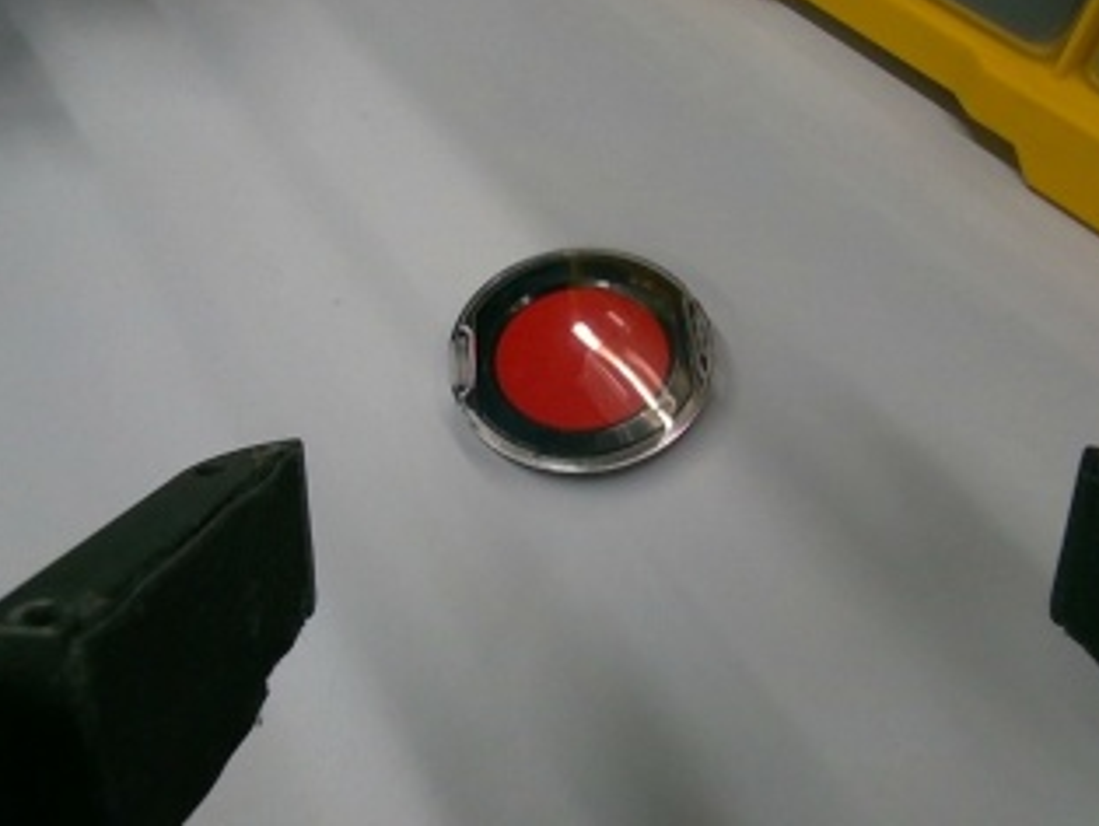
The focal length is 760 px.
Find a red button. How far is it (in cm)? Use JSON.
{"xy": [582, 344], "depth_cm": 18.0}
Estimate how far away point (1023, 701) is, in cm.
14.2
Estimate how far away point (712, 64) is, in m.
0.243
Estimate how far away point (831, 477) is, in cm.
16.7
